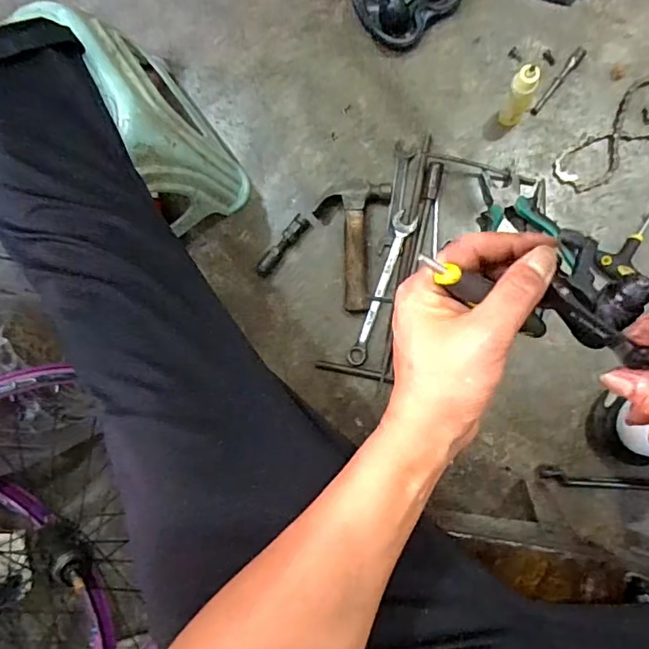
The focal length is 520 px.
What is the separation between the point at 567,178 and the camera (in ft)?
2.23

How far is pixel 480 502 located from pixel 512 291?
46.0 cm

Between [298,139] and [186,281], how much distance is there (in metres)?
0.38

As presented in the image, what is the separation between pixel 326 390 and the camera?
703mm

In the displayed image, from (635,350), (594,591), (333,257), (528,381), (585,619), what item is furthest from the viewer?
(333,257)

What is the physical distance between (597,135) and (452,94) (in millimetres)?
194

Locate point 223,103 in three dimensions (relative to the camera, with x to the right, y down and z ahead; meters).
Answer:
(-0.147, -0.321, 0.757)

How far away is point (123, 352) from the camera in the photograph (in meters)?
0.40

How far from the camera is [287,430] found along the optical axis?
0.42 meters

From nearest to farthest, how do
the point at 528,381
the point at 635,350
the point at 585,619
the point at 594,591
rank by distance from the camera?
the point at 635,350
the point at 585,619
the point at 594,591
the point at 528,381

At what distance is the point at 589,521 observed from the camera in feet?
2.11

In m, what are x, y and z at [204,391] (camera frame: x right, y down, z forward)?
(-0.091, 0.051, 0.396)

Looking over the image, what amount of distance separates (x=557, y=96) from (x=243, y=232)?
45.8 cm

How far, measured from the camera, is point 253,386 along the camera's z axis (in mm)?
418

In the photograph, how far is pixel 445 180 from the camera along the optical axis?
2.294 ft

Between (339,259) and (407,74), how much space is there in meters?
0.27

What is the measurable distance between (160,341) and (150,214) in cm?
14.6

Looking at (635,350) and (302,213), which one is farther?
(302,213)

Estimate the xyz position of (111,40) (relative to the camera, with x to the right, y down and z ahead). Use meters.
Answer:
(-0.239, -0.317, 0.582)

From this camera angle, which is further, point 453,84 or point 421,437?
point 453,84

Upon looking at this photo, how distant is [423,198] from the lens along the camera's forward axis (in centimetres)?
69.4

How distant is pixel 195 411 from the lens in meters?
0.39
